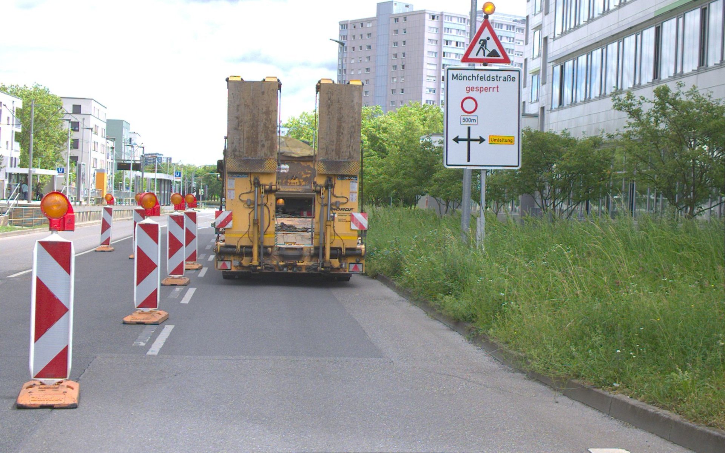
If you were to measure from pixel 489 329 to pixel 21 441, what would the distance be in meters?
6.68

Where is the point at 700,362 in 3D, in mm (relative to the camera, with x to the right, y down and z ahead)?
(2421, 992, 9199)

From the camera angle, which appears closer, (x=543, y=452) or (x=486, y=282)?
(x=543, y=452)

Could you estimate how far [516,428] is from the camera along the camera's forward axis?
8873 millimetres

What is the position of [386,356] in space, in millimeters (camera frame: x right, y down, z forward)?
(258, 1315, 12722)

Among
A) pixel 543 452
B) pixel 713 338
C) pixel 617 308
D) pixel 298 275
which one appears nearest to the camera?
pixel 543 452

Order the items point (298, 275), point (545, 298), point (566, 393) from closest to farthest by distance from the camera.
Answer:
point (566, 393)
point (545, 298)
point (298, 275)

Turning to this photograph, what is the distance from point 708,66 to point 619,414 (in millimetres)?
32515

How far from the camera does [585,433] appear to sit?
8616 mm

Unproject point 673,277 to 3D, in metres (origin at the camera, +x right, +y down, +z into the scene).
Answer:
(3.11, 0.55, 12.86)

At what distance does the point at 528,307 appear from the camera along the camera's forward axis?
12774 mm

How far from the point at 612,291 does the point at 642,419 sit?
13.7ft

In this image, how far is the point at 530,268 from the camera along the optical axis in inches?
605

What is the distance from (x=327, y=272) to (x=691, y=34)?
965 inches

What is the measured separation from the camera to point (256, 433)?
8.42 m

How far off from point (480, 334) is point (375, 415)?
5112mm

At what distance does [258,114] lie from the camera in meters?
21.0

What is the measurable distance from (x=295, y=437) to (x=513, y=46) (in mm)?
13394

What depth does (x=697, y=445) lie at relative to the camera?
800 cm

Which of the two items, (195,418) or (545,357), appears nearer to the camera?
(195,418)

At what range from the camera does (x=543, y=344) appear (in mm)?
11485

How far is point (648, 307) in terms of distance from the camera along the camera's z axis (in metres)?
10.6

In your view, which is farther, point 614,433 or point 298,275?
point 298,275
